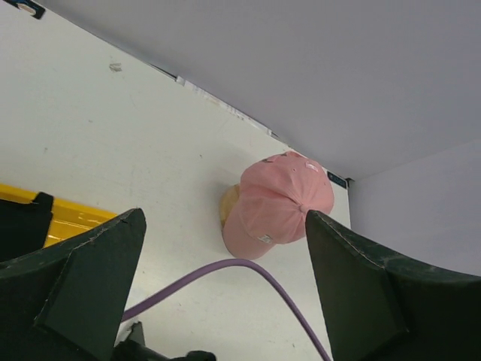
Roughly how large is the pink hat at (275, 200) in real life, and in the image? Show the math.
Actual size: about 24.2 cm
Opposite edges: (224, 224), (327, 178)
Apparent size = sqrt((327 - 224)^2 + (224 - 178)^2) = 113 px
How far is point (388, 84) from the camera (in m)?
0.702
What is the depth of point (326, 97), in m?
0.766
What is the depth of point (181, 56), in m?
0.704
